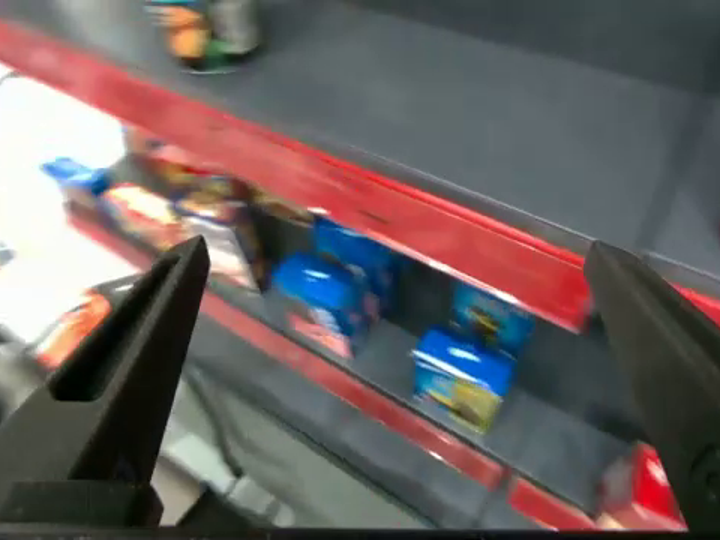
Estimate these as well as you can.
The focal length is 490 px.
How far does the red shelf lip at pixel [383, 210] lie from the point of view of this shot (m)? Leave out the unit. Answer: 0.284
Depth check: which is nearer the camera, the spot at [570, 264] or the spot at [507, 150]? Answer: spot at [570, 264]
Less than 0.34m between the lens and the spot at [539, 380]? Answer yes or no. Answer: No.
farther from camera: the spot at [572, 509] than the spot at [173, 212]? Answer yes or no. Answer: No.
